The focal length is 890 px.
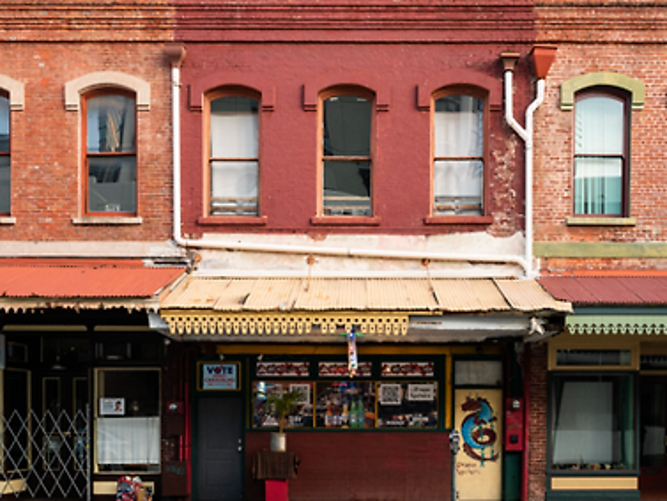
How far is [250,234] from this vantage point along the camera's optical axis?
14671 mm

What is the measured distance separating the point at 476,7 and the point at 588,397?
21.9 feet

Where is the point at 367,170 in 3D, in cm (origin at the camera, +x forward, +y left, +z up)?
(1493, -56, 133)

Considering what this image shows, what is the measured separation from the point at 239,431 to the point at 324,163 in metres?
4.66

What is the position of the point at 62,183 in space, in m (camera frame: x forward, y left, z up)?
(14.63, 4.47, 1.11)

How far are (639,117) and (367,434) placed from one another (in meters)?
6.86

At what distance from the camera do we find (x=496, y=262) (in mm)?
14564

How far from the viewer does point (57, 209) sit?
14601 millimetres

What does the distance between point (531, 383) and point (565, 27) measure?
19.2 ft

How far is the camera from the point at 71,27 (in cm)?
1466

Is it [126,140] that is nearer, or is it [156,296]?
[156,296]

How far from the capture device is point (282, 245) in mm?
14589

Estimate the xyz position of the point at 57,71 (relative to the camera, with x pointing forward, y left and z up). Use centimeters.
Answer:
(1469, 457, 296)

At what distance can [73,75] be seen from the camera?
14.7 meters

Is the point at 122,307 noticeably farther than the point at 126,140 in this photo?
No

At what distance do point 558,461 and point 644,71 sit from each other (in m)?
6.54

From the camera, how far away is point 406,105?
48.5 ft

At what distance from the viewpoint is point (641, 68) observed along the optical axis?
14.7m

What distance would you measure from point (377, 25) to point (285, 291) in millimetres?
4719

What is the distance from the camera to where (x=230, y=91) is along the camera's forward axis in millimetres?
14885
